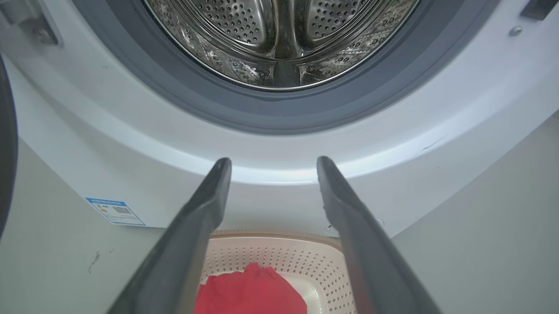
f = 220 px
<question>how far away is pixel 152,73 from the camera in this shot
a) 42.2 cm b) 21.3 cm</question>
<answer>b</answer>
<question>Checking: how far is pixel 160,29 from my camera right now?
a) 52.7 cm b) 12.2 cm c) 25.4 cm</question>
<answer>c</answer>
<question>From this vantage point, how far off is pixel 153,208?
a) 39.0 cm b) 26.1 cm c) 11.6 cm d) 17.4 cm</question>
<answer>a</answer>
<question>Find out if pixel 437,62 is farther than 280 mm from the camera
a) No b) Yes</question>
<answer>a</answer>
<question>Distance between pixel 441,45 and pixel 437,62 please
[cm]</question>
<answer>1.6 cm</answer>
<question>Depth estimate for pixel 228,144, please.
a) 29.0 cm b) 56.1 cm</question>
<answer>a</answer>
